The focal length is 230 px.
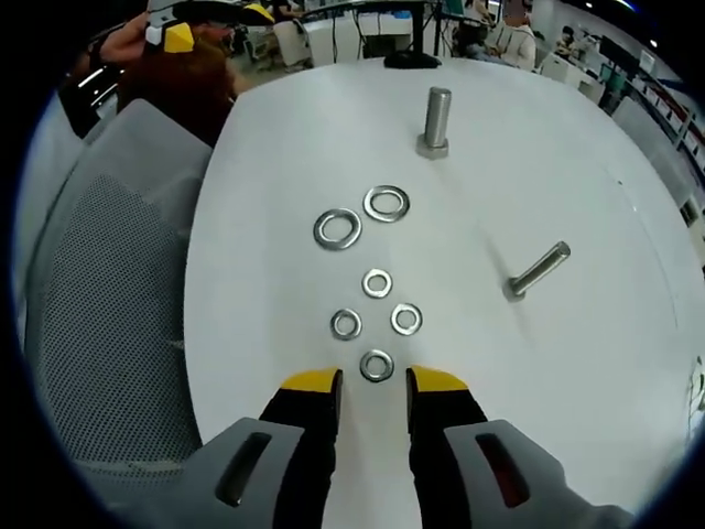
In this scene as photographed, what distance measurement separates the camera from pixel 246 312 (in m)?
0.149

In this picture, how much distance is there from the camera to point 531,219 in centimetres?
15.9

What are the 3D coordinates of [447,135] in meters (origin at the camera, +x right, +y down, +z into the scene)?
(0.094, -0.144, 0.211)

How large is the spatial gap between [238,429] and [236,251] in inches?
5.83

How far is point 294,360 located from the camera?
0.435 ft

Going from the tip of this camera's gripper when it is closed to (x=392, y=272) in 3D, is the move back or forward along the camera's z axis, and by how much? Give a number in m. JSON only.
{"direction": "forward", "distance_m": 0.026}

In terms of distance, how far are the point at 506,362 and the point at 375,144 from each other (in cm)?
21.7

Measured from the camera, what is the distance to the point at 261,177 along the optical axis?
206mm

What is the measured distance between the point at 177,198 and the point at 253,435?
0.979 feet

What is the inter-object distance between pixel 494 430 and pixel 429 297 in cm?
9.7

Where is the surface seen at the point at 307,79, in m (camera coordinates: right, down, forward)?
(-0.101, -0.359, 0.330)

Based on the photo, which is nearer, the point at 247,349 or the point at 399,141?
the point at 247,349

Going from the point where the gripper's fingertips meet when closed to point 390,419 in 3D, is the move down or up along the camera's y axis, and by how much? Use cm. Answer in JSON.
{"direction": "down", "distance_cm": 2.5}

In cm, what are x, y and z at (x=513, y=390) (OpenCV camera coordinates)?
(9.6, 7.7, 10.9)

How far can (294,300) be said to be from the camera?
0.149 m

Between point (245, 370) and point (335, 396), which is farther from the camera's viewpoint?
point (245, 370)

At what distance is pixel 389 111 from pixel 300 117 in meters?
0.116

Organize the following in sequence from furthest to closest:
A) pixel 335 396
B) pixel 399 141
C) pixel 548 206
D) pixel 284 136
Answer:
pixel 284 136, pixel 399 141, pixel 548 206, pixel 335 396

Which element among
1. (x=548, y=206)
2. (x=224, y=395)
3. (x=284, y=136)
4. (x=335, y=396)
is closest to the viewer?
(x=335, y=396)

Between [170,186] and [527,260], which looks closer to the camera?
[527,260]

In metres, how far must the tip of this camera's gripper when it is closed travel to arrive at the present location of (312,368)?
0.034

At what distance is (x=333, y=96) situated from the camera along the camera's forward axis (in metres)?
0.275

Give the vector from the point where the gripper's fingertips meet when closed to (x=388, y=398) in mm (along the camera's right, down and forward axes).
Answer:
(12, 13, -7)

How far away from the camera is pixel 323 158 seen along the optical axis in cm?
20.8

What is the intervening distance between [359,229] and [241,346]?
0.117 m

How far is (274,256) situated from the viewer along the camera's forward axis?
16.5cm

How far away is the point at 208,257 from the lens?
0.173 metres
